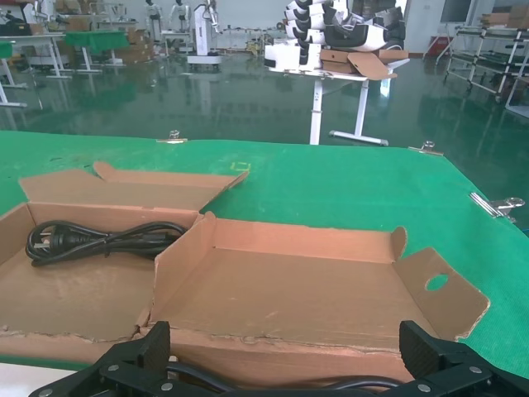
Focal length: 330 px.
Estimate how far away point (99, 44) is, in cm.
456.1
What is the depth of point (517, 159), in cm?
241.1
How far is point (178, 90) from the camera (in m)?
4.03
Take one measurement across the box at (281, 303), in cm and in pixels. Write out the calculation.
Actual size ≈ 25.9 cm
Endpoints: (155, 294), (479, 319)
Size in pixels = √((479 − 155)² + (319 − 294)²) = 325 px
